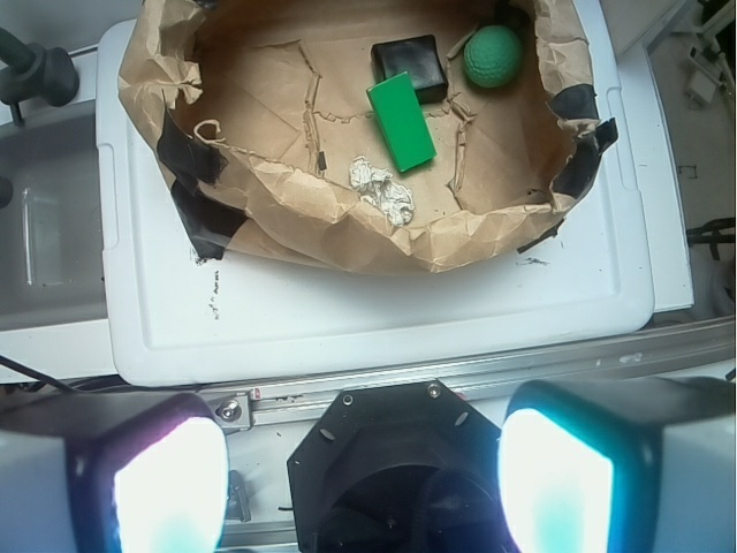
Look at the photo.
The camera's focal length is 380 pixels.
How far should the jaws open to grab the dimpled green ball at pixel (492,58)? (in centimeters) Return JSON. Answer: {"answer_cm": 4.0}
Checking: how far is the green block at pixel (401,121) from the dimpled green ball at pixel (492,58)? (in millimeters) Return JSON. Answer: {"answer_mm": 76}
